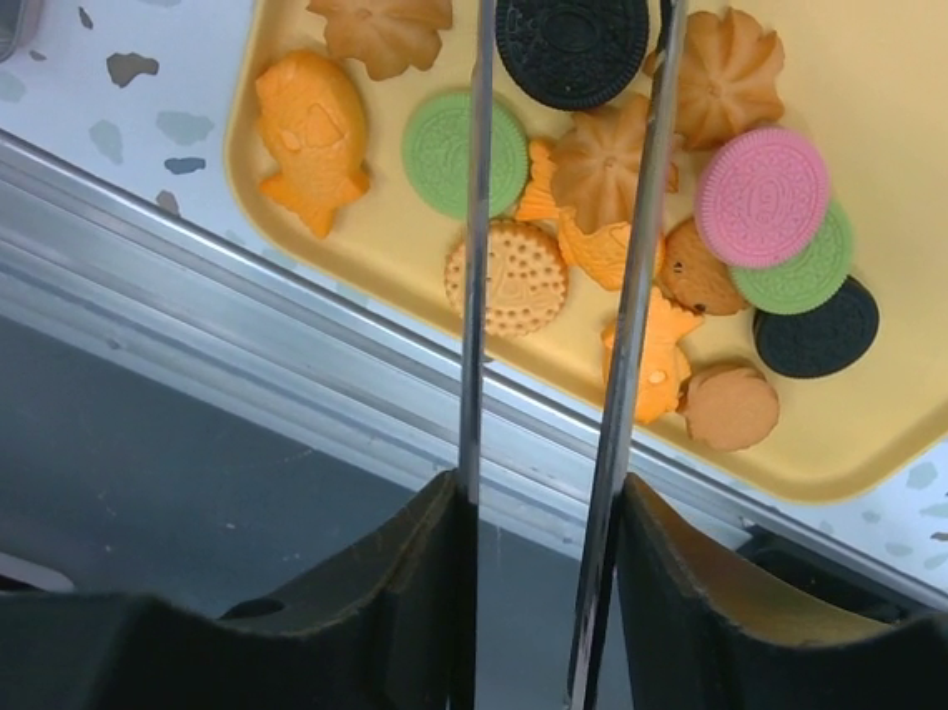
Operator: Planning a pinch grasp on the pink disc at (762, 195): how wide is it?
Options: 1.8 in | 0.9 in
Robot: 1.8 in
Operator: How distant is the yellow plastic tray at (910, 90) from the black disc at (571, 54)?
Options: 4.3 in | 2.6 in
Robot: 4.3 in
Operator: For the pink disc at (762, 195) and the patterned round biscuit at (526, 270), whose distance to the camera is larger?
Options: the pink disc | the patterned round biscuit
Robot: the patterned round biscuit
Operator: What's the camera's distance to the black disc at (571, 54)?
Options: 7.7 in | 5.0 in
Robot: 7.7 in
